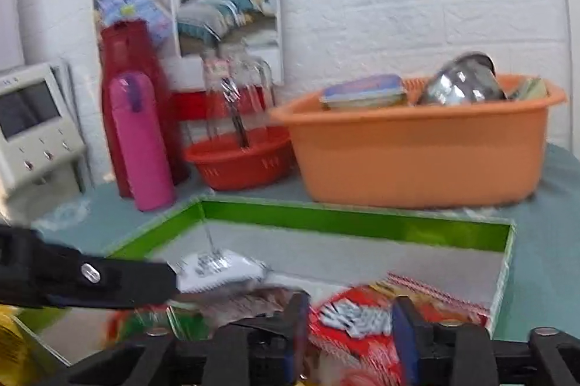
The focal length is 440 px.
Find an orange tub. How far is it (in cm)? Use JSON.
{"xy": [432, 156], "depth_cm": 42.1}
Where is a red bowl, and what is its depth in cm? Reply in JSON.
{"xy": [227, 166], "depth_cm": 57.6}
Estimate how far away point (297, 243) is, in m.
0.345
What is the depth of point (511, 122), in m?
0.391
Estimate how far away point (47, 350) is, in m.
0.184
